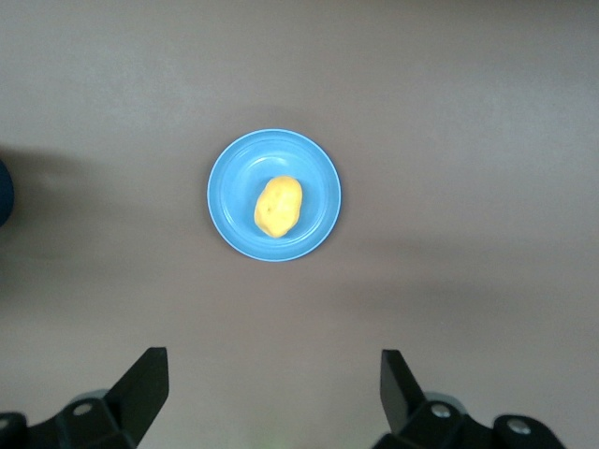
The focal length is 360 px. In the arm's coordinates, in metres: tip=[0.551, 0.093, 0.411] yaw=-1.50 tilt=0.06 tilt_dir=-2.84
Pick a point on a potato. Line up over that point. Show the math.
Potato: at (277, 206)
Spot straight below the gripper: (288, 223)
Offset right in the image: about -0.014 m
Offset up in the image: about 0.025 m
Image right, in the arm's axes = (cos(yaw), sin(yaw)) = (cos(-1.50), sin(-1.50)) = (0.071, -0.997)
Image up, in the arm's axes = (-sin(yaw), cos(yaw)) = (0.997, 0.071)
Move = offset right * image right + offset up * image up = -0.014 * (0.071, -0.997) + 0.025 * (0.997, 0.071) = (0.024, 0.016) m
Target = tip + move = (0.551, 0.093) + (0.024, 0.016) = (0.575, 0.109) m
Length of the move = sqrt(0.024^2 + 0.016^2) = 0.029 m
Lined up already (within 0.02 m)? 0.029 >= 0.02, so no
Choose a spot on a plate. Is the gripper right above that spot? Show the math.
Plate: at (230, 193)
Spot straight below the gripper: (288, 223)
Offset right in the image: about -0.087 m
Offset up in the image: about 0.040 m
Image right, in the arm's axes = (cos(yaw), sin(yaw)) = (cos(-1.50), sin(-1.50)) = (0.071, -0.997)
Image up, in the arm's axes = (-sin(yaw), cos(yaw)) = (0.997, 0.071)
Move = offset right * image right + offset up * image up = -0.087 * (0.071, -0.997) + 0.040 * (0.997, 0.071) = (0.034, 0.090) m
Target = tip + move = (0.551, 0.093) + (0.034, 0.090) = (0.585, 0.183) m
Length of the move = sqrt(0.034^2 + 0.090^2) = 0.096 m
Lined up (within 0.02 m)? 0.096 >= 0.02, so no
